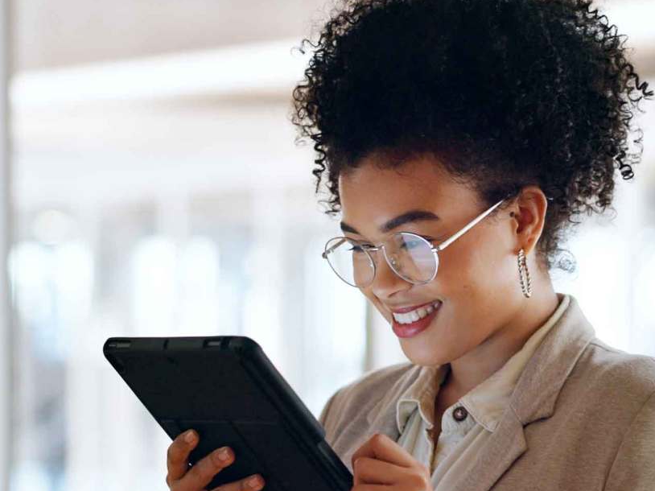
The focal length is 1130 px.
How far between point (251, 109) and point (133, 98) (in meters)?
0.39

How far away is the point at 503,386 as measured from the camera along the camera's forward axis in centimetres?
132

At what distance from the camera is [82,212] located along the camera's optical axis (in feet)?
10.7

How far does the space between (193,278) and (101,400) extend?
18.8 inches

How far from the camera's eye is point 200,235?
10.3 feet

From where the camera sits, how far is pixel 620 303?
2734mm

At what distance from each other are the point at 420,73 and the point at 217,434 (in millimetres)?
462

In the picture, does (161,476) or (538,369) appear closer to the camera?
(538,369)

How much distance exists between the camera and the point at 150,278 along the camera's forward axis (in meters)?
3.19

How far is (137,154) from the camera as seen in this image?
3229mm

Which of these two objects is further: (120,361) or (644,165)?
(644,165)

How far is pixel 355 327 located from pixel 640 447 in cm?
174

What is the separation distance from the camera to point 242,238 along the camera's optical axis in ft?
10.1

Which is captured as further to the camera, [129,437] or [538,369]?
[129,437]

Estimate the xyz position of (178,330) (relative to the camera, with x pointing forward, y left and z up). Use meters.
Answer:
(3.12, 0.41, -0.24)

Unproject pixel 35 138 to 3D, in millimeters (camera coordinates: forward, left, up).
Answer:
(3306, 856, 313)

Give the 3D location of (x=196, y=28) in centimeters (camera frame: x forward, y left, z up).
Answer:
(308, 35, 59)

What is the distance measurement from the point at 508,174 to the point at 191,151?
197 cm

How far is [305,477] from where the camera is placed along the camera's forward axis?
1196 mm

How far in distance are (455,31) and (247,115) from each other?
1808 mm

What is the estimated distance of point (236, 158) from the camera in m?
3.08
